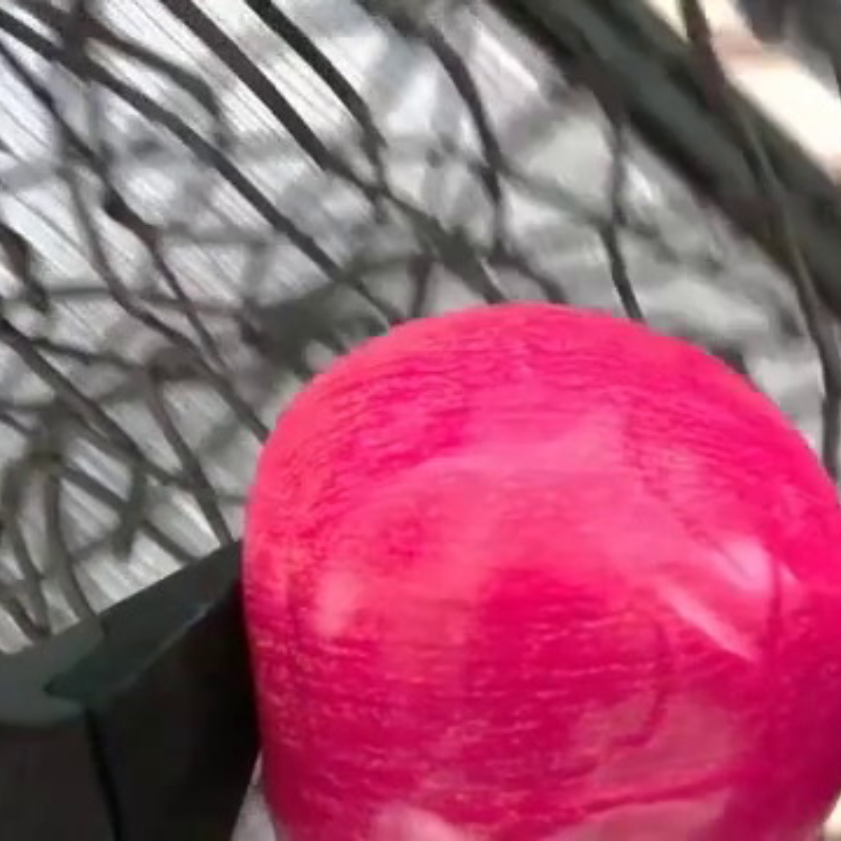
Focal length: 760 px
- the round pink-red fruit @ (559, 582) distance to camera: 7 cm
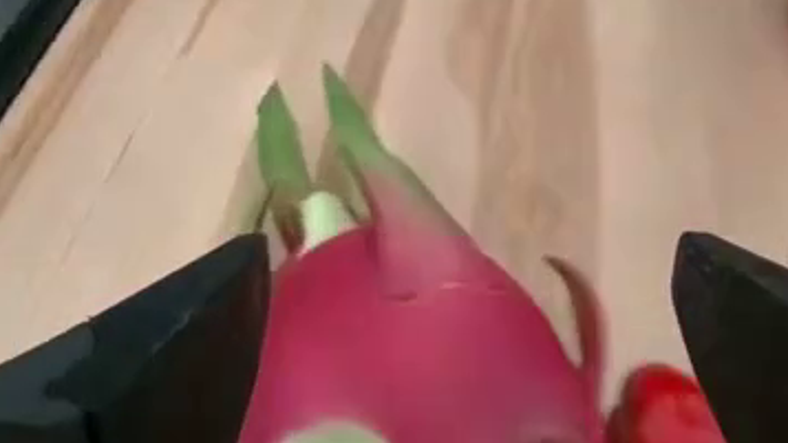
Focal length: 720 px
- the dragon fruit @ (422, 382) distance to camera: 15 cm
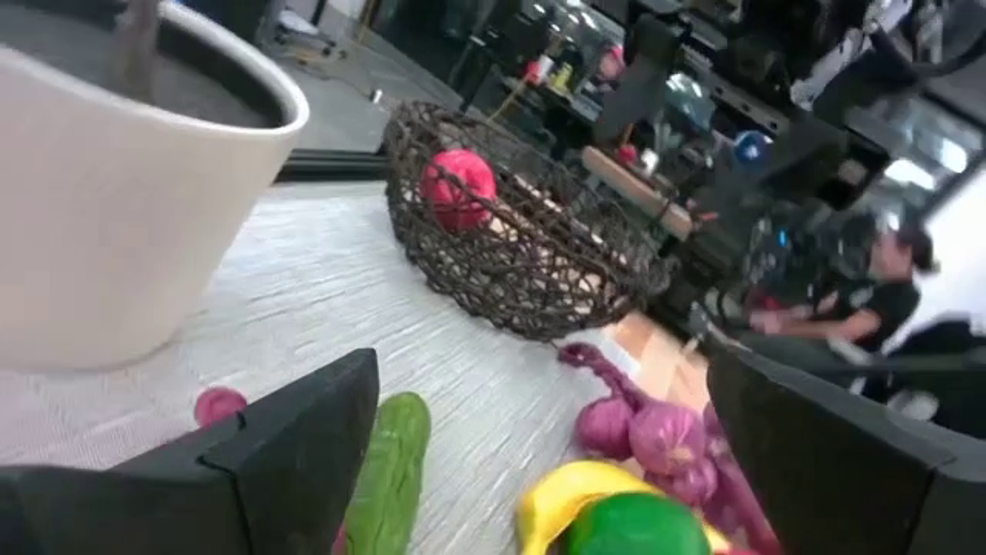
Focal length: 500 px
- the red fruit @ (459, 184) distance to camera: 36 cm
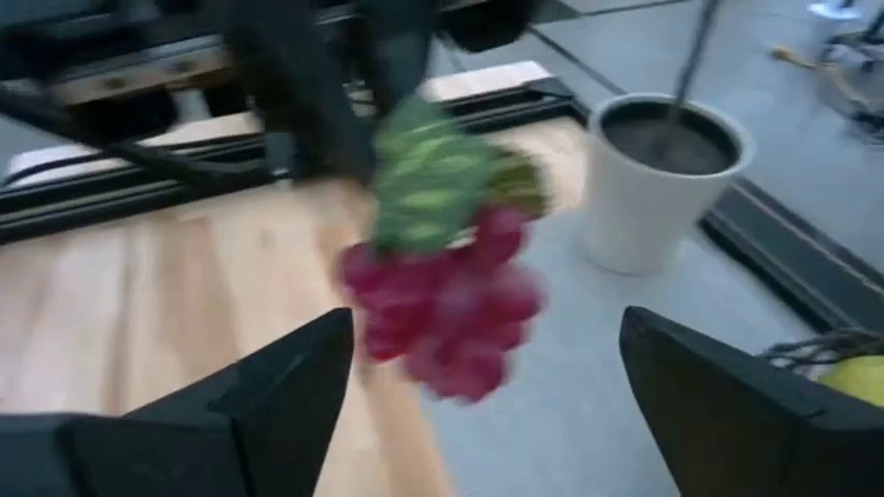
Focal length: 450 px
- the grapes @ (439, 307) distance to camera: 13 cm
